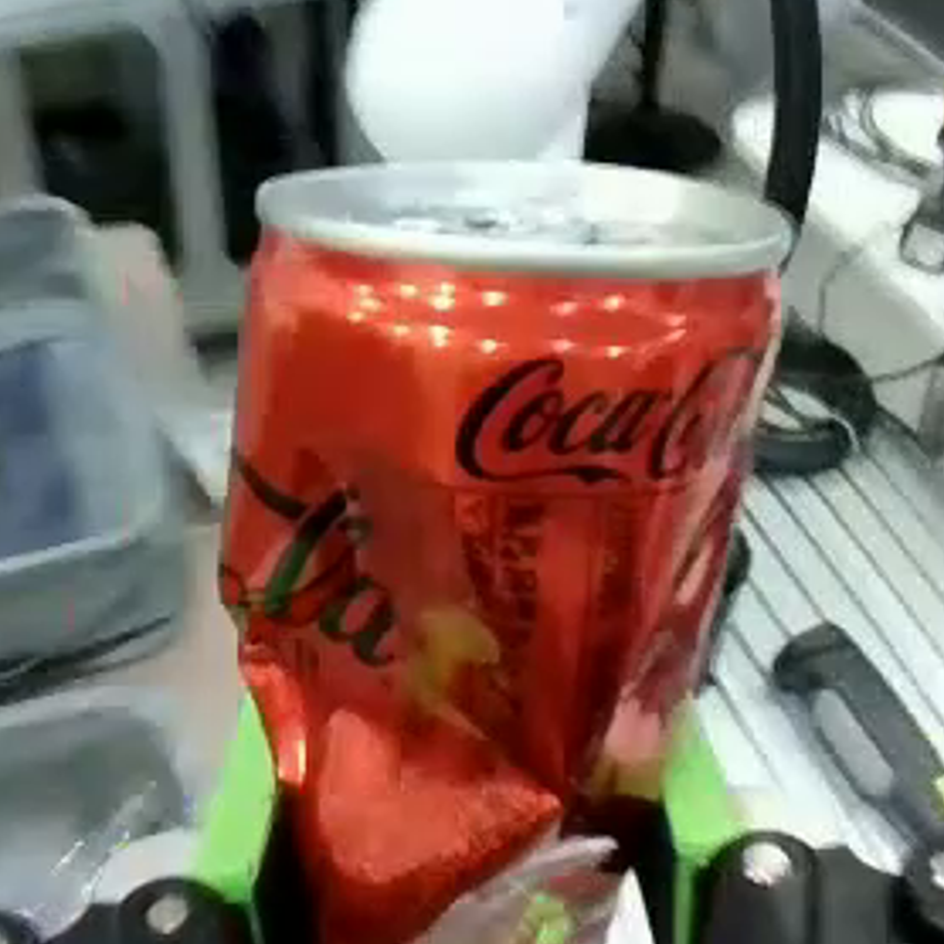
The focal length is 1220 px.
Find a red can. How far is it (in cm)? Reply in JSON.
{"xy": [500, 358], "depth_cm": 9.5}
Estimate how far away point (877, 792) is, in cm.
60.0
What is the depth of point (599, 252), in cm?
9.3
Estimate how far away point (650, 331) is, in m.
0.09
